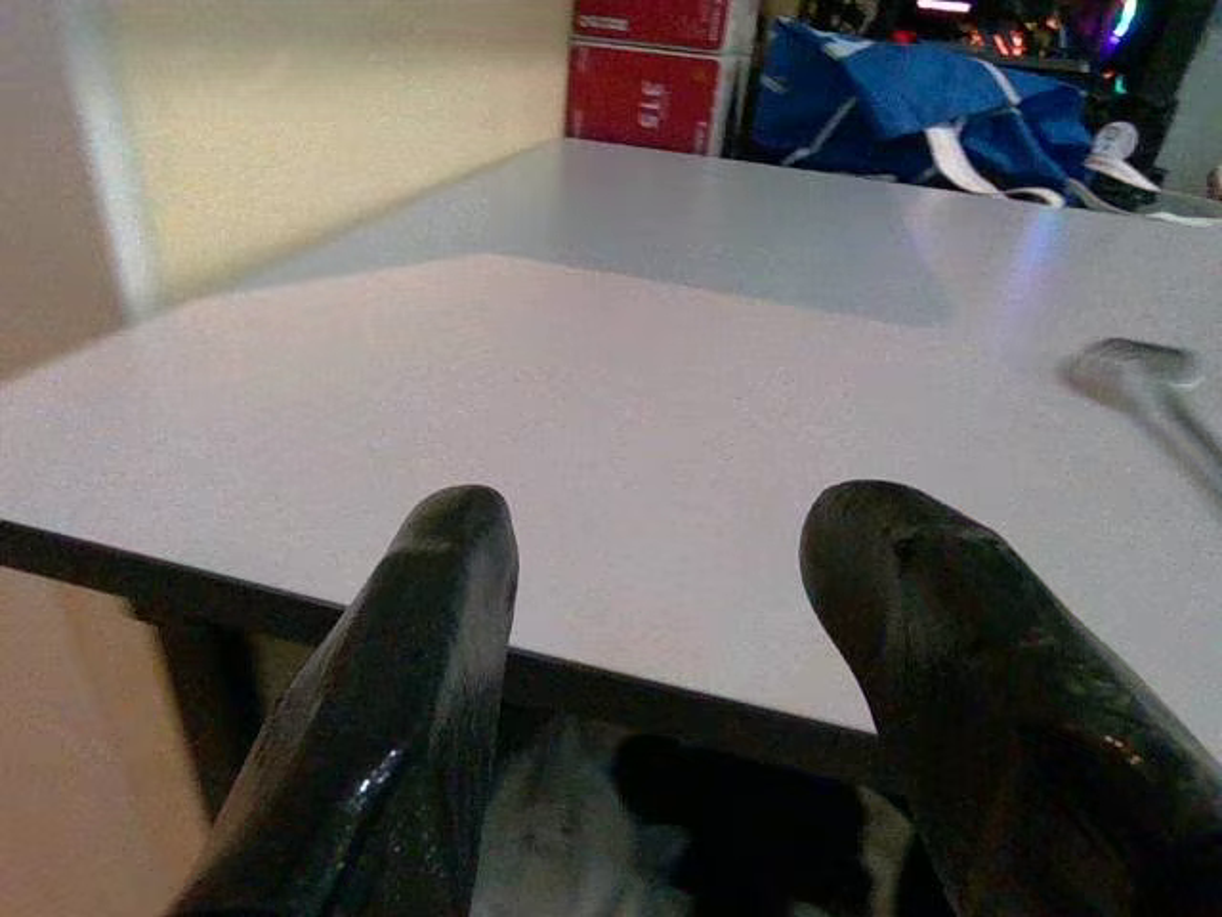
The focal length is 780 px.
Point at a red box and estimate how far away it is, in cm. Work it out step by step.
Location: (650, 67)
Edges: (569, 90), (740, 107)
Span in pixels = sqrt((740 - 569)^2 + (107 - 90)^2) = 172 px
Physical span: about 20.1 cm
Depth = focal length * physical span / span in pixels = 780 * 20.1 / 172 = 91.2 cm
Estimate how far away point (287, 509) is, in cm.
24.2
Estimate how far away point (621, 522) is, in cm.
25.2
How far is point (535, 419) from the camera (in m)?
0.31
